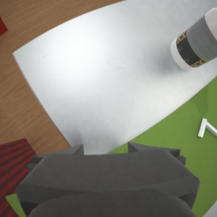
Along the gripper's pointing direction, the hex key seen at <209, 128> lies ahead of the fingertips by 0.032 meters.
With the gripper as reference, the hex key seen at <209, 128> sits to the right.
